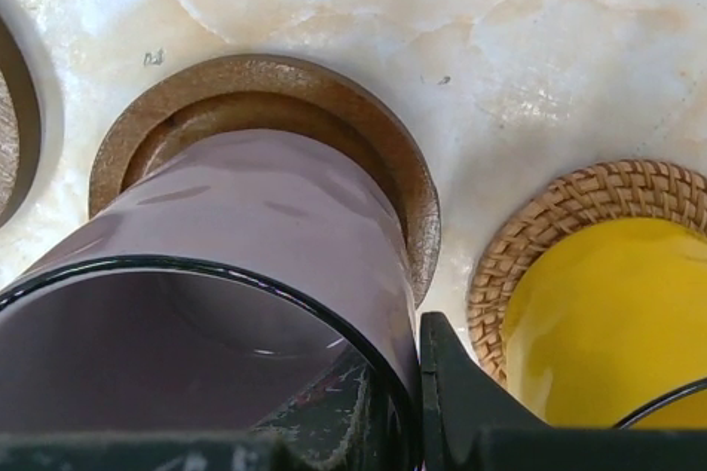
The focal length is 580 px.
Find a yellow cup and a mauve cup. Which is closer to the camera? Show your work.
Yellow cup: pixel (637, 327), depth ≈ 13.6 cm
Mauve cup: pixel (184, 250), depth ≈ 9.3 cm
Depths: 9.3 < 13.6
Answer: mauve cup
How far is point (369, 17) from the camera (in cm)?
16.8
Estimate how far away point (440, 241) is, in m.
0.200
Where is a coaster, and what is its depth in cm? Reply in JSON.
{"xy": [624, 189], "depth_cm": 18.9}
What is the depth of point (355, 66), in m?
0.174
